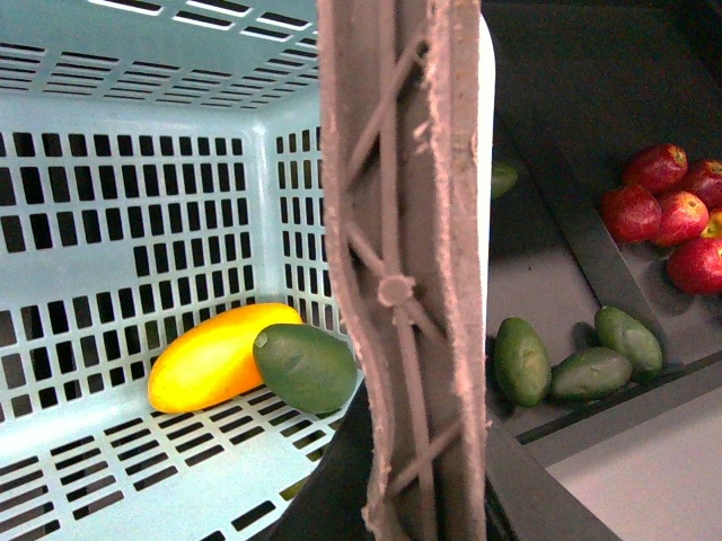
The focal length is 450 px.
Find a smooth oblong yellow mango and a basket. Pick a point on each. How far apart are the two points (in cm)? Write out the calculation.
Smooth oblong yellow mango: pixel (207, 365), depth ~ 29.2 cm
Basket: pixel (161, 196), depth ~ 29.6 cm
Offset in the image plane ~ 11.5 cm
Depth offset = 29.6 - 29.2 = 0.4 cm
Total distance = sqrt(offset in the image plane**2 + depth offset**2) = sqrt(11.5**2 + 0.4**2) = 11.5 cm
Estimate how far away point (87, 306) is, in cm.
30.0
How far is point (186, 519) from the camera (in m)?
0.225
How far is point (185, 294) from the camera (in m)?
0.328
